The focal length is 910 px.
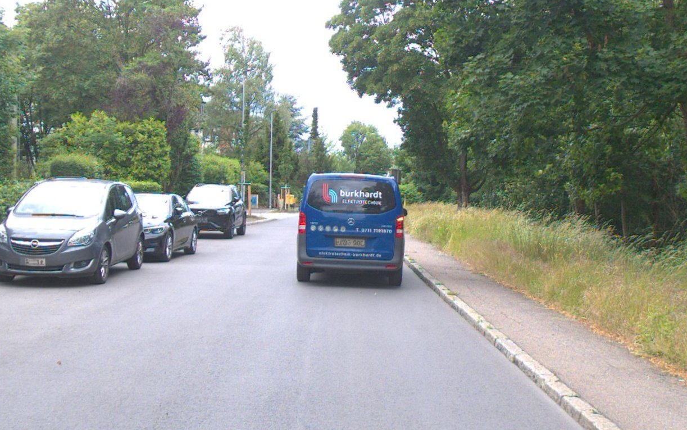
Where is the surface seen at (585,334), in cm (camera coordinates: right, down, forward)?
(271, 128, 1019)

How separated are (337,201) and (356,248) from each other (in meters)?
0.79

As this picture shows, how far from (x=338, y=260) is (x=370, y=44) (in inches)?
1667

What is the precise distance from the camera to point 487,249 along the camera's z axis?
1863 centimetres

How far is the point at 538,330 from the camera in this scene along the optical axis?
10.3 meters

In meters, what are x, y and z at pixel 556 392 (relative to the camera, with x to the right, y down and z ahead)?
(1.69, 1.33, 7.20)

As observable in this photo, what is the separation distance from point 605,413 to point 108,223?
1016 centimetres

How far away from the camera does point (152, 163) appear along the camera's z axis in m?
42.4

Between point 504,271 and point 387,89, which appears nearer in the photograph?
point 504,271

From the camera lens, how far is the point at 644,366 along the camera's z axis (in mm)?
8290

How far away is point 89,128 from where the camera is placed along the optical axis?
140 feet

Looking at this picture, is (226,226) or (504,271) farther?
(226,226)

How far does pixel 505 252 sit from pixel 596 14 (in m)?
5.65

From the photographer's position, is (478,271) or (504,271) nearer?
(504,271)

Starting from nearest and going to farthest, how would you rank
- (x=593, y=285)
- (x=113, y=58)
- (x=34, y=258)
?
(x=593, y=285) < (x=34, y=258) < (x=113, y=58)

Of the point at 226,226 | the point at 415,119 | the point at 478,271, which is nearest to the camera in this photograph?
the point at 478,271

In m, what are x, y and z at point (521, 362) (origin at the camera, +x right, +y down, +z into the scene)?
(1.67, 1.31, 8.53)

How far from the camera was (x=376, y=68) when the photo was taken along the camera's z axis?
55791 mm

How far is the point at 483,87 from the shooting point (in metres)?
15.5

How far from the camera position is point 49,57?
1769 inches

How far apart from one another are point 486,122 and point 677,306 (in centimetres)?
947

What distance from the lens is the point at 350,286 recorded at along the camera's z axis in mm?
15433

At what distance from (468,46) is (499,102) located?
142cm
